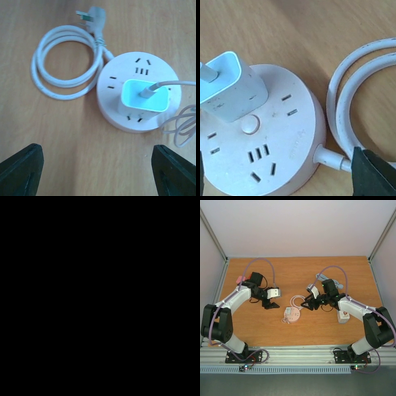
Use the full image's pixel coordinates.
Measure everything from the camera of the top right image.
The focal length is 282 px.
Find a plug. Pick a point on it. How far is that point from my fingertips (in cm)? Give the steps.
Where the fingertips would meet: pixel (276, 165), depth ≈ 9.5 cm
Plug: pixel (223, 85), depth ≈ 18.0 cm
Ahead = object depth - fingertip depth = 18.0 - 9.5 = 8.5 cm
Right of the fingertips ≈ -3.3 cm
Down from the fingertips ≈ -2.1 cm
Distance = √(ahead² + right² + down²) = √(8.5² + (-3.3)² + (-2.1)²) = 9.4 cm
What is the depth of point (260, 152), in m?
0.20
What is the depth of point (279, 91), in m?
0.21
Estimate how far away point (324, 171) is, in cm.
20.0
